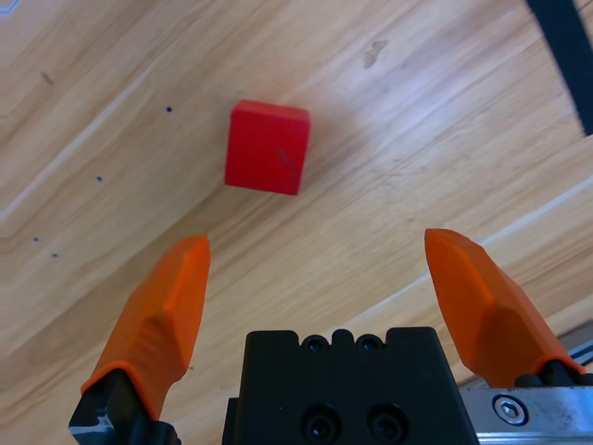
**Question:** Give me the range from the camera to the glossy red cube seen at x=269, y=146. No need to be exact. Say it as you would aloud.
**Answer:** eighteen centimetres

**Question:** Is it more than 60 centimetres from the camera to the surface at x=318, y=254? Return a boolean.
**Answer:** false

**Question:** Of the surface at x=213, y=130 and the surface at x=411, y=353, which sits deeper in the scene?
**Answer:** the surface at x=213, y=130

**Question:** Distance of the surface at x=378, y=153 from the lens? No need to be exact. Say it as you would aloud.
**Answer:** twenty-three centimetres

**Question:** Check if the surface at x=208, y=103 is closer to camera than the surface at x=269, y=315. Return a boolean.
**Answer:** true

**Question:** How far does the surface at x=107, y=324 lie from the point of view of this shot? No need to be exact. Say it as you would aloud.
**Answer:** twenty-eight centimetres

